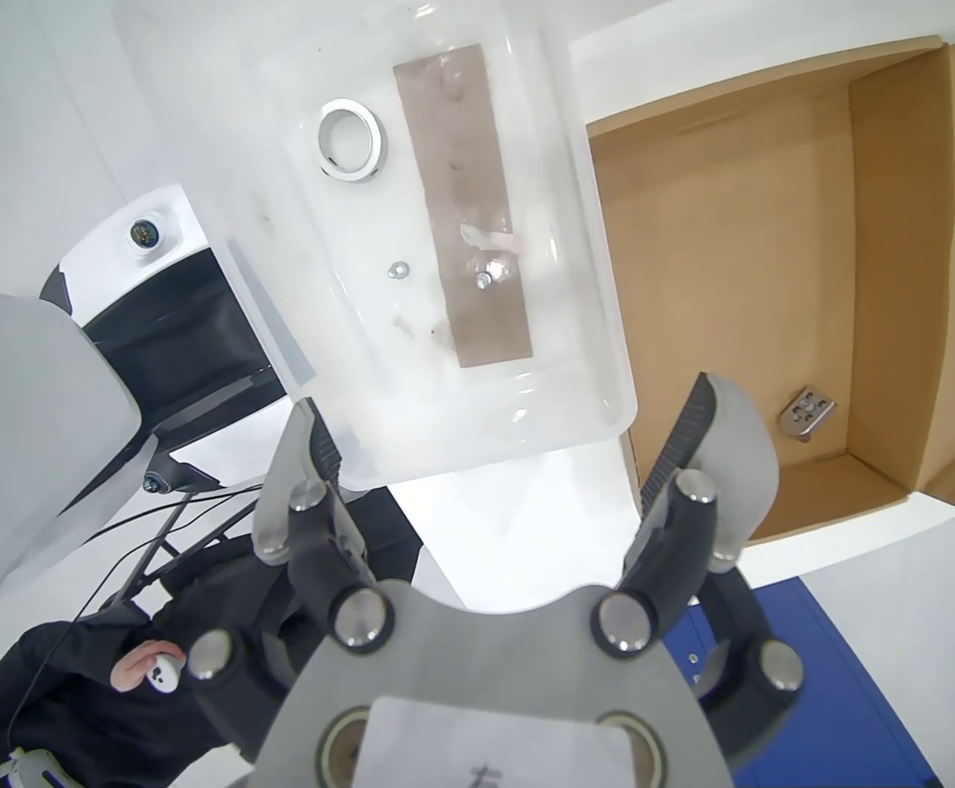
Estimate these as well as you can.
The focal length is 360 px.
### how wide would u say the brown strip is
(in centimetres) Just the number.
5.7

### Work out how far the brown strip at (462, 202) is from the metal bracket at (806, 411). (in centimetres) Just the number.
32.0

### Could you tell me how long the brown strip is in the real world in centimetres? Just the number.
21.4

### Quick question, how long is the metal bracket in centimetres? Just the number.
4.2

